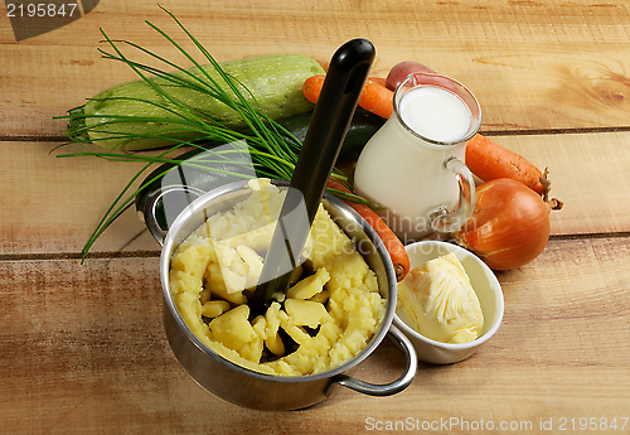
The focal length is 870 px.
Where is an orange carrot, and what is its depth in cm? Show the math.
Location: (475, 149)
Opposite edges: (309, 78), (548, 184)
Apparent span = √((548 − 309)² + (184 − 78)²) = 261 px
Real span ≈ 23.8 cm
Distance from the camera = focal length × real span ÷ apparent span = 870 × 23.8 ÷ 261 = 79.3 cm
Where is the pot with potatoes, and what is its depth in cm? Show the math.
Location: (294, 315)
Opposite edges: (145, 222), (412, 376)
Apparent span = √((412 − 145)² + (376 − 222)²) = 308 px
Real span ≈ 22.7 cm
Distance from the camera = focal length × real span ÷ apparent span = 870 × 22.7 ÷ 308 = 64.1 cm
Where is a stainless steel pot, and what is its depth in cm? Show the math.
Location: (253, 381)
Opposite edges: (145, 222), (402, 388)
Apparent span = √((402 − 145)² + (388 − 222)²) = 306 px
Real span ≈ 22.0 cm
Distance from the camera = focal length × real span ÷ apparent span = 870 × 22.0 ÷ 306 = 62.5 cm
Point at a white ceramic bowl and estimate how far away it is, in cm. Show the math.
Location: (481, 290)
Opposite edges: (452, 362), (460, 247)
Apparent span = √((460 − 452)² + (362 − 247)²) = 115 px
Real span ≈ 9.5 cm
Distance from the camera = focal length × real span ÷ apparent span = 870 × 9.5 ÷ 115 = 71.9 cm
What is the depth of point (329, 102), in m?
0.505
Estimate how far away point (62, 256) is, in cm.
71.5
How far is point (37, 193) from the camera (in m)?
0.742
